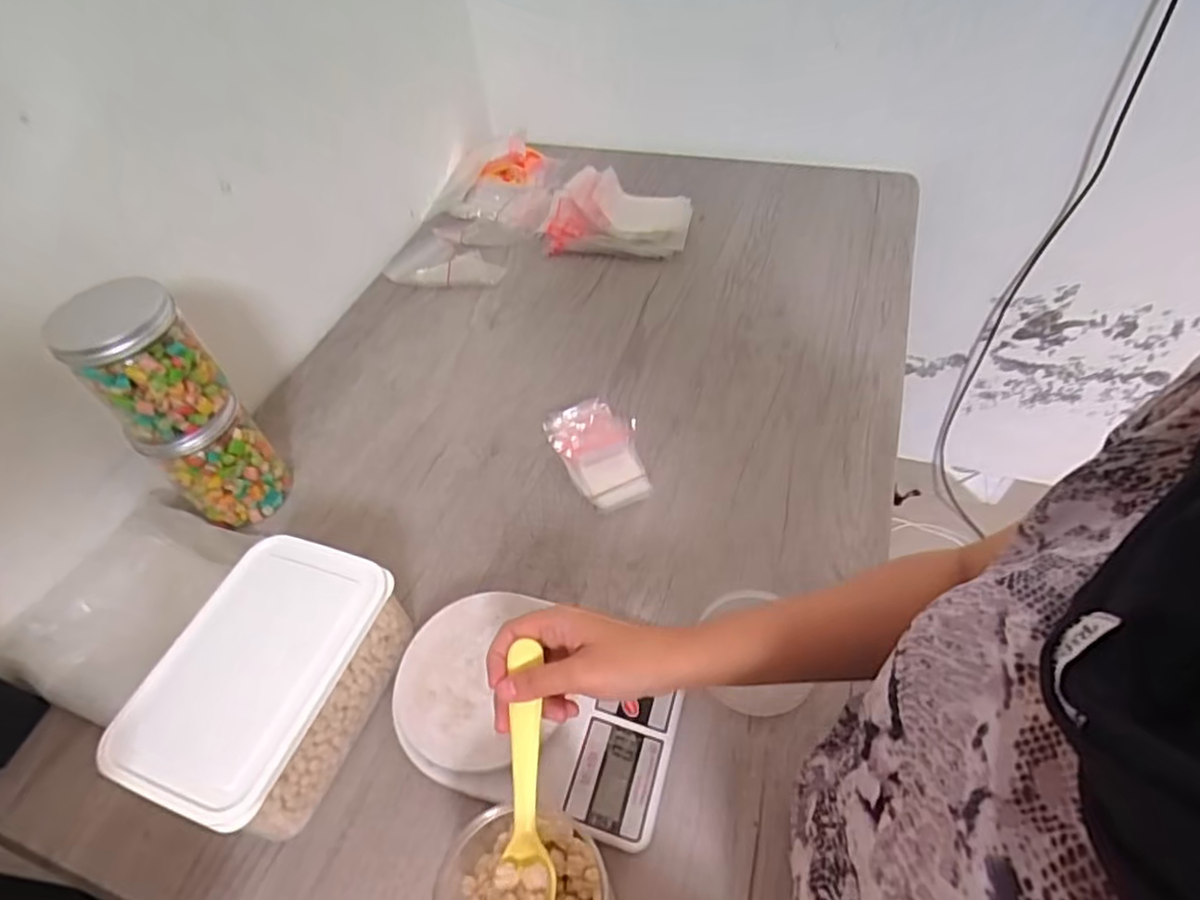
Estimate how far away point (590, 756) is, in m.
0.473
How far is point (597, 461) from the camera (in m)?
0.621
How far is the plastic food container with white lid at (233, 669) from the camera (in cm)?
48.1
